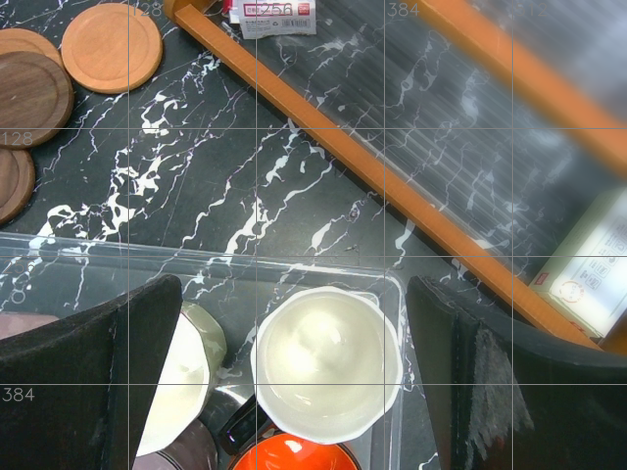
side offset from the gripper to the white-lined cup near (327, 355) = Right by 1.6 centimetres
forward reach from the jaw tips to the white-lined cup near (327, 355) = 1.1 centimetres
